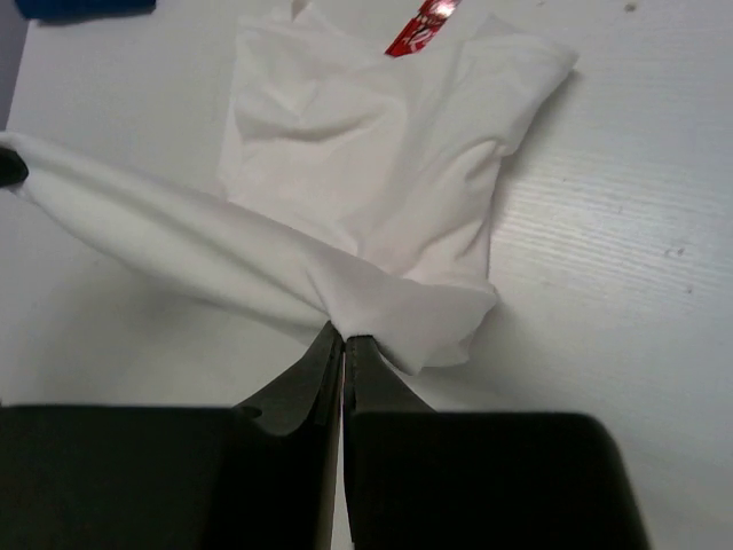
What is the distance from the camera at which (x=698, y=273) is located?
0.824 feet

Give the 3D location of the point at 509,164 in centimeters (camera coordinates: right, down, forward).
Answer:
(9.6, -7.9, 30.2)

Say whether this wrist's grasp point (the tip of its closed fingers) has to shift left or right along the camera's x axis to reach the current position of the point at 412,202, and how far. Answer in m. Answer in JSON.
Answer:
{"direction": "right", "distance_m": 0.038}

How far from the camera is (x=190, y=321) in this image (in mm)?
419

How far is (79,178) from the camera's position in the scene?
221 mm

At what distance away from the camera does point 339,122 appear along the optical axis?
0.352m

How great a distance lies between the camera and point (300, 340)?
0.358 m

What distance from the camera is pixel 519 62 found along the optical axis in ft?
0.938

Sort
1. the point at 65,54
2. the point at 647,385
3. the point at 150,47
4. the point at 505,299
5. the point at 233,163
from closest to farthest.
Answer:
the point at 647,385, the point at 505,299, the point at 233,163, the point at 150,47, the point at 65,54

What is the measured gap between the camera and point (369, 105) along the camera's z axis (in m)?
0.343

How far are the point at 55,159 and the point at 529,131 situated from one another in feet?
0.916

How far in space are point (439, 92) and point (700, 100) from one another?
157mm

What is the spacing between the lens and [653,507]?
0.825 feet

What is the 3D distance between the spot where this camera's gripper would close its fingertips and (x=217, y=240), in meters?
0.077

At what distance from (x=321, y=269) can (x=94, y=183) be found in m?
0.136

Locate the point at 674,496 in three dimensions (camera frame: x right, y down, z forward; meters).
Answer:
(0.172, 0.120, 0.248)

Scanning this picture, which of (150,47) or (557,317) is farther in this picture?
(150,47)

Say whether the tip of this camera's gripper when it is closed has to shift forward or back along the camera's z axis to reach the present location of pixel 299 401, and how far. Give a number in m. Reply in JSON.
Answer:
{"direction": "back", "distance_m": 0.068}

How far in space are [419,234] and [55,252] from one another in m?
0.462

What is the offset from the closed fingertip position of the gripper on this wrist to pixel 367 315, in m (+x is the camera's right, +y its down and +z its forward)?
(0.006, -0.006, -0.008)

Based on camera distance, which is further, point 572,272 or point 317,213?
point 317,213

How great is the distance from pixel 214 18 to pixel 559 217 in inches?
15.01

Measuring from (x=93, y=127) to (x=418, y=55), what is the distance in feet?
1.303

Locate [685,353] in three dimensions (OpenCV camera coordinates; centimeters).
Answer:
(18.0, 4.0, 25.1)

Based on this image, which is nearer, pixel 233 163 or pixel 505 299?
pixel 505 299

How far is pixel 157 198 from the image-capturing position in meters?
0.201

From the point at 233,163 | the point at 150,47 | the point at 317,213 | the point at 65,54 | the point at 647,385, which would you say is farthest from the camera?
the point at 65,54
